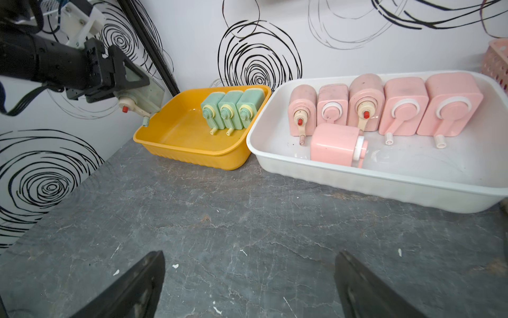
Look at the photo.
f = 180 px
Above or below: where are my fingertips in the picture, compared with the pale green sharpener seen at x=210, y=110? below
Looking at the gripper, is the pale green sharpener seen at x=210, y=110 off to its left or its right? left
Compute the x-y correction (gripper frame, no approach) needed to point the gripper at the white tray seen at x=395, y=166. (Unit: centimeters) right: 24.3 cm, down: 5.5 cm
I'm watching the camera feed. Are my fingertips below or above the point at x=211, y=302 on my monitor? above
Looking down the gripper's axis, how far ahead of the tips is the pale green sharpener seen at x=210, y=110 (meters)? 0.401 m
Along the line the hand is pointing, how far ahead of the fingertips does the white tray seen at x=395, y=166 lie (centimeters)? 19.7 cm
